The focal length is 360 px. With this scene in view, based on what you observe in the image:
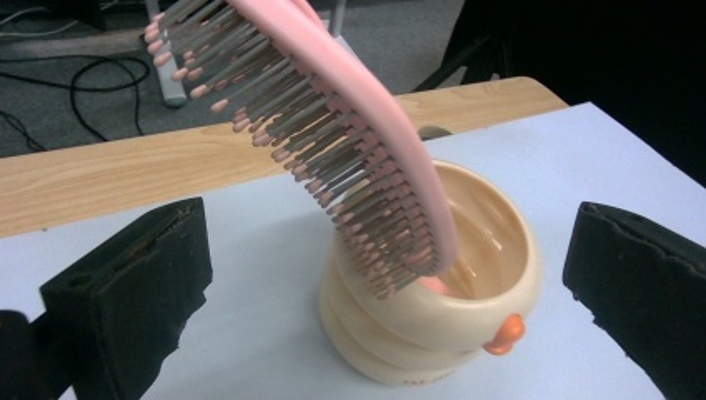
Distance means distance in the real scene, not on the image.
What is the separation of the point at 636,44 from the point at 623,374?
0.970m

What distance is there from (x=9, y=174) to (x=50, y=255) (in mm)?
107

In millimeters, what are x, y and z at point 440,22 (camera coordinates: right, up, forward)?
(496, 1010, 2045)

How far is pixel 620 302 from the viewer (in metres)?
0.074

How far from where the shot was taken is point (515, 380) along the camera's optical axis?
0.227m

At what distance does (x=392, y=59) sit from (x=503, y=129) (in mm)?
1397

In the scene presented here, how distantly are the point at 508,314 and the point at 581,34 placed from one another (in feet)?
3.681

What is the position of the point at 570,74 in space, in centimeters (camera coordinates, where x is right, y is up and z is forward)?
(63.5, 36.9, 105.0)

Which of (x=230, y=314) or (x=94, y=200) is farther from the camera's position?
(x=94, y=200)

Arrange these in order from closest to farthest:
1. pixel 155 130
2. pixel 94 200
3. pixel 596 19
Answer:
pixel 94 200 → pixel 596 19 → pixel 155 130

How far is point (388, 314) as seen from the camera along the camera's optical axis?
150mm

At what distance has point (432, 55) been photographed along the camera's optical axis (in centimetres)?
177.3

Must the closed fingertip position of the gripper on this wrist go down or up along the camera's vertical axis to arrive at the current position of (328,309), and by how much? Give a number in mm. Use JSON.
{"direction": "down", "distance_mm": 55}

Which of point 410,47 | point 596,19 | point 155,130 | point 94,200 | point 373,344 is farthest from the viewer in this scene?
point 410,47

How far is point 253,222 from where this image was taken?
26.6 centimetres

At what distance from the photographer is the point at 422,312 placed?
143mm

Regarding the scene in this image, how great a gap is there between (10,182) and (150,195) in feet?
0.323

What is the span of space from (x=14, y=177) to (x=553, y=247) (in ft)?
1.423

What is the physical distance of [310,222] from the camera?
27.5cm

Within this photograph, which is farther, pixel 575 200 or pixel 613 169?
pixel 613 169

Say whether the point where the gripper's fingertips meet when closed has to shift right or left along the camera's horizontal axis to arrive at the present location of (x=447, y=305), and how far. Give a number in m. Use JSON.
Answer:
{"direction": "right", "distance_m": 0.028}

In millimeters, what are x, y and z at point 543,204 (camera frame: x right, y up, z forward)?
(179, -3, 338)

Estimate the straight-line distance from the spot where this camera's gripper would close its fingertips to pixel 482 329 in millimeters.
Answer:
69

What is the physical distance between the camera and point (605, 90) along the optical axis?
991 millimetres

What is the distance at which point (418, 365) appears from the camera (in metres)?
0.175

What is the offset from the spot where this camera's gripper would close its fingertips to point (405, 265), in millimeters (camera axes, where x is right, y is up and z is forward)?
(8, -14, 6)
